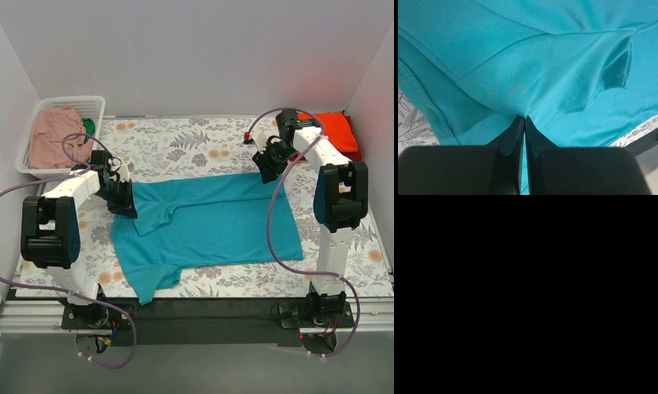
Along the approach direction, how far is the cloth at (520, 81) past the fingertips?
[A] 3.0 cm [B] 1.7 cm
[B]

